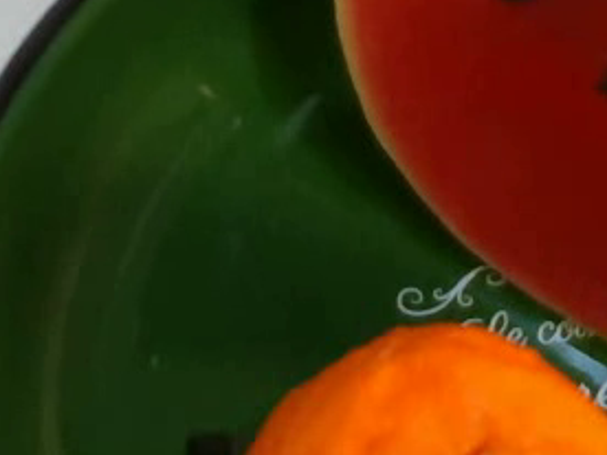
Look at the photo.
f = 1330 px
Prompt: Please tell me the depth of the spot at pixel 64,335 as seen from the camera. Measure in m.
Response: 0.25 m

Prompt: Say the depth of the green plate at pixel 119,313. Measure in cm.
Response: 26 cm

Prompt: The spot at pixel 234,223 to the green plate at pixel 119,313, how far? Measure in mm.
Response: 29 mm

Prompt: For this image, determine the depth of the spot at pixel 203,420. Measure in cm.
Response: 25 cm

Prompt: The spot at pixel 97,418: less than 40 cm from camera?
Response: yes

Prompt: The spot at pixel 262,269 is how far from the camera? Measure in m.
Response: 0.26 m

